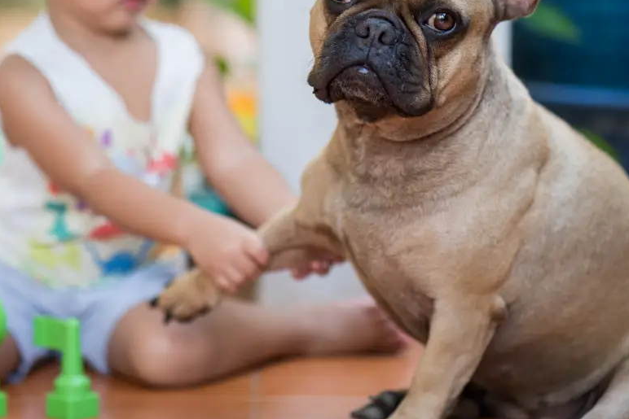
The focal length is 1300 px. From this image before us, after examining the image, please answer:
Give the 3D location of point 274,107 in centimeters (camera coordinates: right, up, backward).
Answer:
(-8, 21, -270)

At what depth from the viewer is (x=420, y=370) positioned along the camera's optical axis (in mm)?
1780

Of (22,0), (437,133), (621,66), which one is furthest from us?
(22,0)

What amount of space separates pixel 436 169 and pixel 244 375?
69cm

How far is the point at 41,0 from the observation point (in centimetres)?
683

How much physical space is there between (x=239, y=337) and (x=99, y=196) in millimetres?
352

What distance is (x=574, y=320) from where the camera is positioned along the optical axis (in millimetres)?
1844

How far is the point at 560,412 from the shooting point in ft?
6.40

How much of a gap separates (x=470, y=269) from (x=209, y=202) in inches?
61.9

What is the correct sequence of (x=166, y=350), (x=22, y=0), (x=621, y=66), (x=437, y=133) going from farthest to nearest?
(x=22, y=0)
(x=621, y=66)
(x=166, y=350)
(x=437, y=133)

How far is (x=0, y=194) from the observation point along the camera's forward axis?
7.82ft

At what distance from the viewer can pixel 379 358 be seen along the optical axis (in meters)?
2.41

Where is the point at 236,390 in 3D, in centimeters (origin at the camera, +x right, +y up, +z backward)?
(-13, -31, -220)

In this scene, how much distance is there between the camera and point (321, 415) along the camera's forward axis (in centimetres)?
205

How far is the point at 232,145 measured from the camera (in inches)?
97.8

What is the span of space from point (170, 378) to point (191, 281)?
0.77 ft

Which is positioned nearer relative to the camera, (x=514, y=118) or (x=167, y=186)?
(x=514, y=118)

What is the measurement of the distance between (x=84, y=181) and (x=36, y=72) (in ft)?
0.78

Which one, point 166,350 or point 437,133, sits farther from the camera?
point 166,350

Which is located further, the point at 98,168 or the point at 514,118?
the point at 98,168

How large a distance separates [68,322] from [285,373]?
459 mm

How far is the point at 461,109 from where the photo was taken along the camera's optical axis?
176 cm

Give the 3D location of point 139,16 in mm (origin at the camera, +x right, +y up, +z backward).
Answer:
(-336, 371, -2474)
